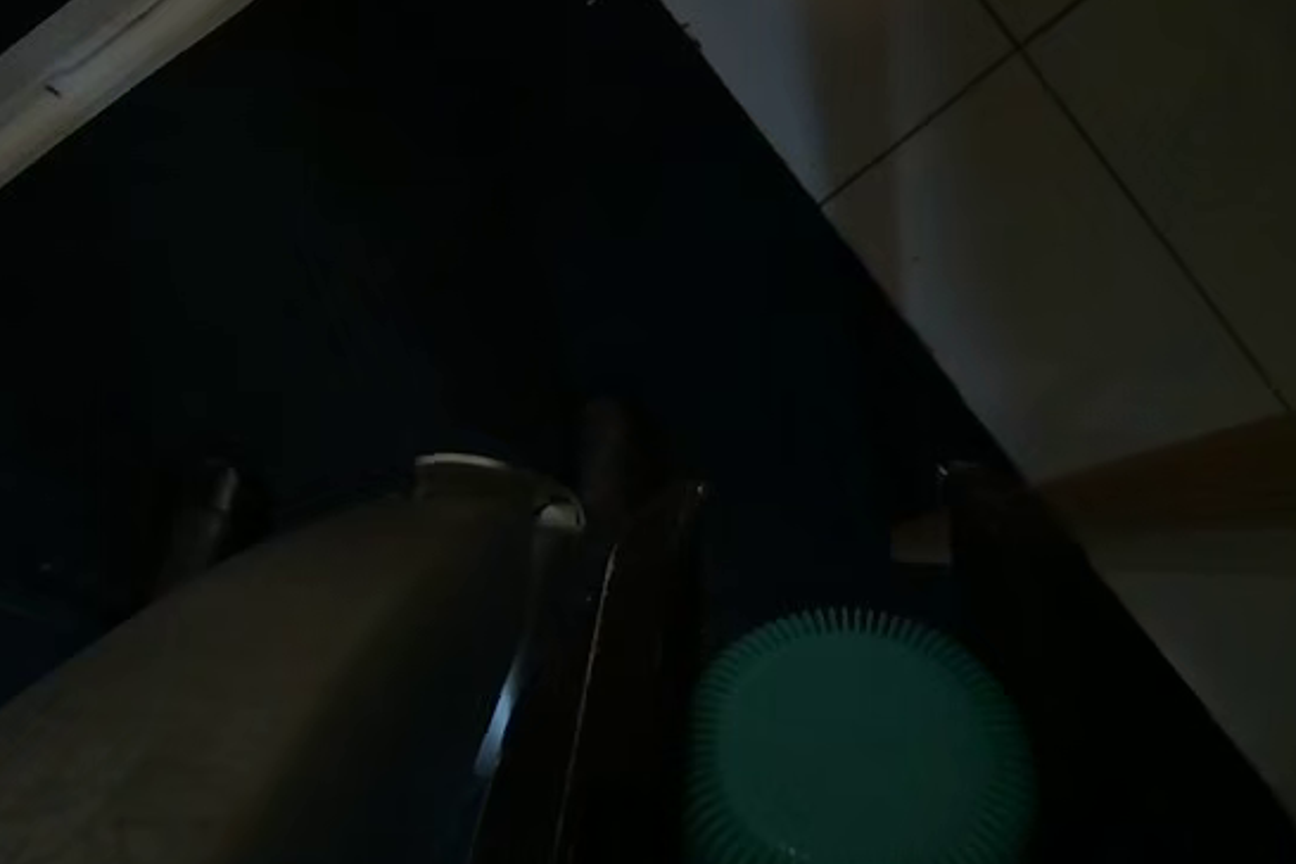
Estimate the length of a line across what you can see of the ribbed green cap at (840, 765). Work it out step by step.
True size ≈ 2.6 cm
Edge pixels: (689, 765), (1033, 765)
Apparent size = 1033 − 689 = 344 px
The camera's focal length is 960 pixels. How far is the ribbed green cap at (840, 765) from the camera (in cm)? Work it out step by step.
Distance = focal length × true size / apparent size = 960 × 2.6 / 344 = 7.3 cm
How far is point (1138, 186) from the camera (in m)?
0.658
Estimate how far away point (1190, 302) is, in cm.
66.7
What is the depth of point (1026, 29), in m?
0.648
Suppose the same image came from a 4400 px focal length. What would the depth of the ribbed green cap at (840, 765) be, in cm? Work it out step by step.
Distance = focal length × true size / apparent size = 4400 × 2.6 / 344 = 33.3 cm
